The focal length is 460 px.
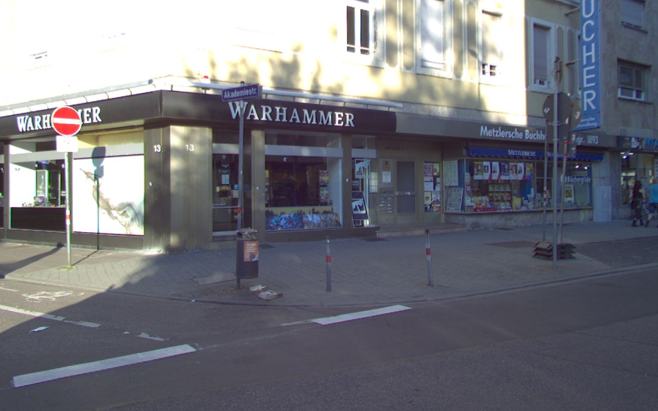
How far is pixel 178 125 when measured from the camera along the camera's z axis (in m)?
10.4

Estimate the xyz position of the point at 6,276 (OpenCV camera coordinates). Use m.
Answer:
(-6.40, 1.38, 8.84)

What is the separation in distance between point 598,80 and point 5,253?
2022 centimetres

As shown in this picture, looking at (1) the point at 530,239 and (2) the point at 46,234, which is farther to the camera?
(1) the point at 530,239

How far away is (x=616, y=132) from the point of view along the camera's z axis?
20366 mm

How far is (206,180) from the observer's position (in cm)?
1088

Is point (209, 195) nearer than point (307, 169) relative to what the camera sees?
Yes

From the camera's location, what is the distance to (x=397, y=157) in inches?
597

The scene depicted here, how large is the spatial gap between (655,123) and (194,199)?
21.7m

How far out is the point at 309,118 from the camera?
38.0 ft

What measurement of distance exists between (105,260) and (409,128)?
348 inches

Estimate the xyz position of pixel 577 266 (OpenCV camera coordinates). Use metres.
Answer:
(5.00, 1.19, 9.72)

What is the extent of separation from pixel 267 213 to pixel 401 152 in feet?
17.9

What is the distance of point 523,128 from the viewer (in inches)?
646

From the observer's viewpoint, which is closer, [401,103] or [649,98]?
[401,103]

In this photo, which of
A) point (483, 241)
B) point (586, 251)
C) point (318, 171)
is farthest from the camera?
point (318, 171)

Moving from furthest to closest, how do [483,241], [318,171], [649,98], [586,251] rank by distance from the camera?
1. [649,98]
2. [318,171]
3. [483,241]
4. [586,251]

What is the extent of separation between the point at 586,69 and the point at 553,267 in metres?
11.5

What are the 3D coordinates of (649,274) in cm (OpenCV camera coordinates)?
(599, 124, 912)

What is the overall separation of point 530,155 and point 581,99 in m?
4.22

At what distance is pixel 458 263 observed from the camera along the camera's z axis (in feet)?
32.5

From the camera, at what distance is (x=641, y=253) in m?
11.7

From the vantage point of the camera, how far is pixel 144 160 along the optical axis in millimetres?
10683
